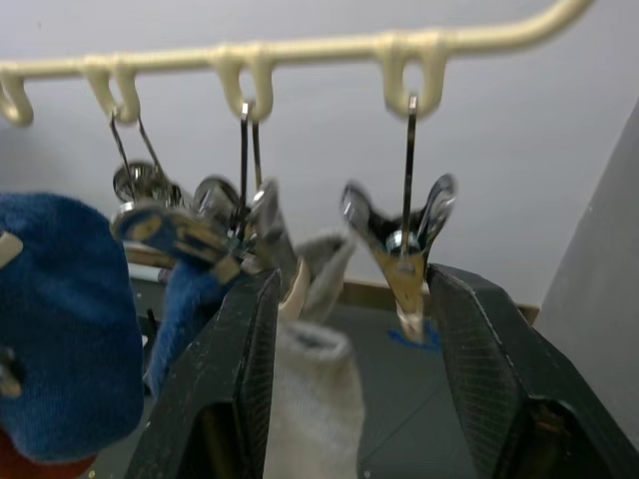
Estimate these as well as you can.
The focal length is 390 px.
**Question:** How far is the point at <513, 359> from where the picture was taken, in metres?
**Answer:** 0.064 metres

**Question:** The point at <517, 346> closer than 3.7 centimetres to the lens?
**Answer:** No

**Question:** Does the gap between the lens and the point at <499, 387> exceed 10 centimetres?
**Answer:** No

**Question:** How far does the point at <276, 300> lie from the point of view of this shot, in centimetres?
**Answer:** 9.4 centimetres

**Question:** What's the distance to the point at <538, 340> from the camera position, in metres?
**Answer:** 0.068 metres

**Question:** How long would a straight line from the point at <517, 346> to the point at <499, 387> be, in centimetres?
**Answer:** 0.8 centimetres

